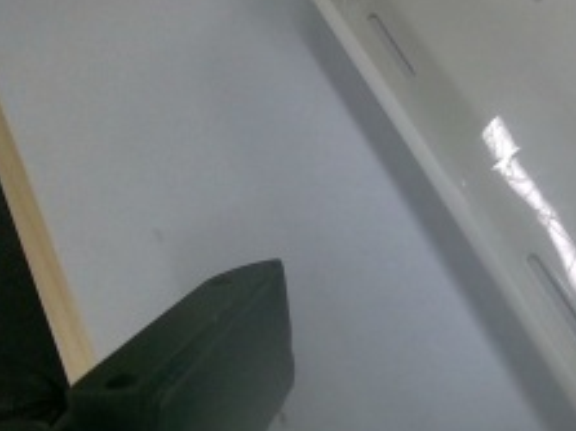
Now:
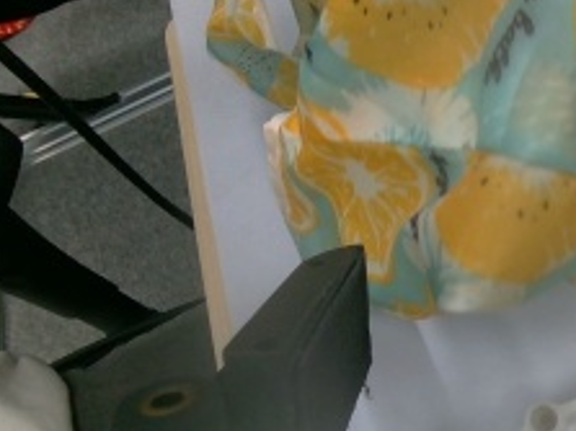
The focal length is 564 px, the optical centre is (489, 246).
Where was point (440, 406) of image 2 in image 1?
out of view
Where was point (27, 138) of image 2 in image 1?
out of view
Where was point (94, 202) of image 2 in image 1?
out of view
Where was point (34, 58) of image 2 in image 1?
out of view
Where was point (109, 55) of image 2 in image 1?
out of view
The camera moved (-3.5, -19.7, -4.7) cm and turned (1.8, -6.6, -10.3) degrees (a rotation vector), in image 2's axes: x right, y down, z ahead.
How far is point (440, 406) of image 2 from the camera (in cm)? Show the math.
In image 1: out of view, so can't triangulate
Depth ≈ 29.1 cm
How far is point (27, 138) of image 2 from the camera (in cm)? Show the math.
In image 1: out of view, so can't triangulate
Depth ≈ 132.0 cm
